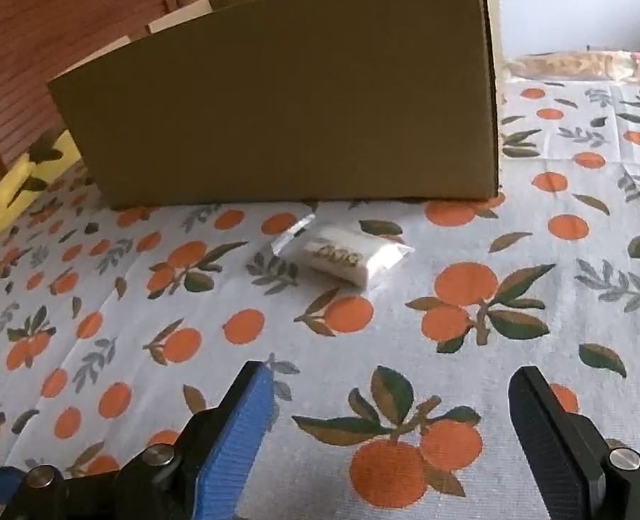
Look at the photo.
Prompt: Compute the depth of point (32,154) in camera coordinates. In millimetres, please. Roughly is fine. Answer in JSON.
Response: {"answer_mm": 650}

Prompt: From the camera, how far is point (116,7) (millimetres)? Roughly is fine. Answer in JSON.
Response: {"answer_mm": 897}

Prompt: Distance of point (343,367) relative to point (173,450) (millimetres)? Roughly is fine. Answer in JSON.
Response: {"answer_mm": 95}

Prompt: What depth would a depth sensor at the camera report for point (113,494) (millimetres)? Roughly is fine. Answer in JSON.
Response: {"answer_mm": 72}

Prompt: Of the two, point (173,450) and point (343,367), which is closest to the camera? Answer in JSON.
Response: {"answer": "point (173,450)"}

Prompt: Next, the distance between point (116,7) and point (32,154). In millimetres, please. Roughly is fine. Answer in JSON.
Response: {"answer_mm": 512}

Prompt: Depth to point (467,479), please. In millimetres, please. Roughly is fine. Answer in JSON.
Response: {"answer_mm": 119}

